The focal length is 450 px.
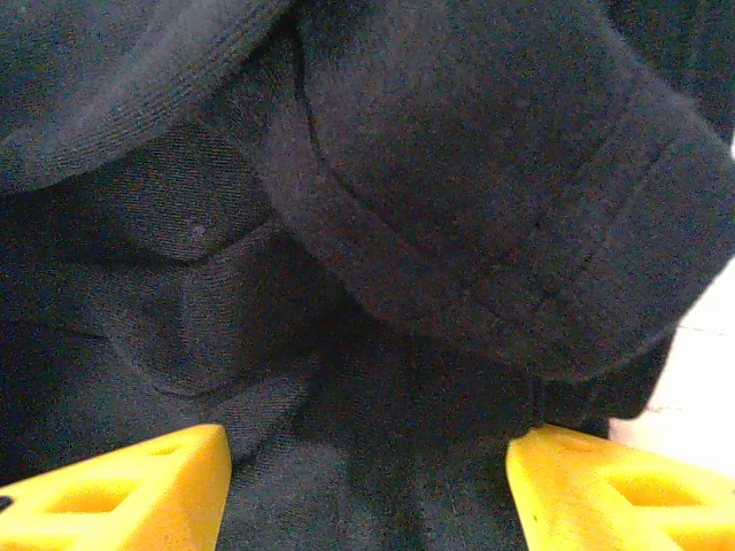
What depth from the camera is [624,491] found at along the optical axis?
7.0cm

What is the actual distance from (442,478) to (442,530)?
12 mm

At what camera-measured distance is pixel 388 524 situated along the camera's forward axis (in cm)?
10.1

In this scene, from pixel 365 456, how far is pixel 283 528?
28mm

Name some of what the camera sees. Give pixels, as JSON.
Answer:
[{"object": "stitched hem", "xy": [540, 287]}]

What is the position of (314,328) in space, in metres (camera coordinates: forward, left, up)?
(0.103, 0.011, -0.012)

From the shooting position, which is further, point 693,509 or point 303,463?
point 303,463

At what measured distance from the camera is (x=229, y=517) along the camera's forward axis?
4.24 inches

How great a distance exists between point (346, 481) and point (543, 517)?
4.4 centimetres

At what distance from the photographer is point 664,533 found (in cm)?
5.6

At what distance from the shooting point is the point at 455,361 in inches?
3.60

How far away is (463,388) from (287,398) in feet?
0.13

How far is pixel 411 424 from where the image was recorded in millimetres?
97

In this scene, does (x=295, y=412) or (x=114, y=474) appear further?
(x=295, y=412)

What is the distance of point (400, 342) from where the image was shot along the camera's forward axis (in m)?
0.10

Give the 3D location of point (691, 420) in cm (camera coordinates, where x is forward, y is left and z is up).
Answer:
(7.9, -5.9, -2.6)

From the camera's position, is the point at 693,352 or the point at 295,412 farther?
the point at 295,412

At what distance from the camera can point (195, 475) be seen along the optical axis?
3.03 inches
